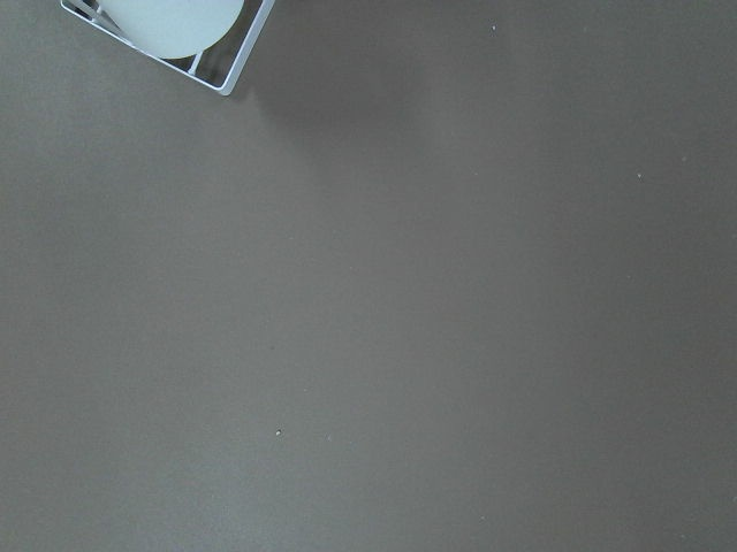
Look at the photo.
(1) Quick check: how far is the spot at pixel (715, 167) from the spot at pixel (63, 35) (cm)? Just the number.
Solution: 46.1
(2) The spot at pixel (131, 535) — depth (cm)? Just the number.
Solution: 40.3
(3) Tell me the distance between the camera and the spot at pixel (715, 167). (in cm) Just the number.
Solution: 35.2
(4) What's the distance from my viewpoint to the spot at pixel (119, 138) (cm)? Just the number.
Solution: 38.5
